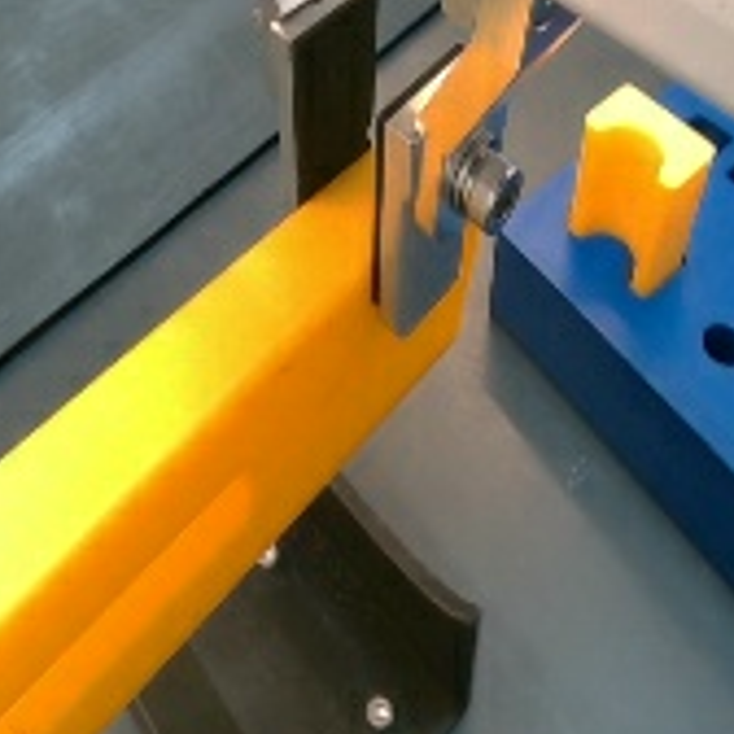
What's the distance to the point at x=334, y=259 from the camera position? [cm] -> 17.0
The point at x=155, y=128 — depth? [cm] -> 43.0
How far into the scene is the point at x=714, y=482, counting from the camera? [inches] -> 11.3
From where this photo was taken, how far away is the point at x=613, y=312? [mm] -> 319
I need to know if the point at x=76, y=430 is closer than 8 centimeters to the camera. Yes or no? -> no
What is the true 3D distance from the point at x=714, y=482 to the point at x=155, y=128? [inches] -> 13.7
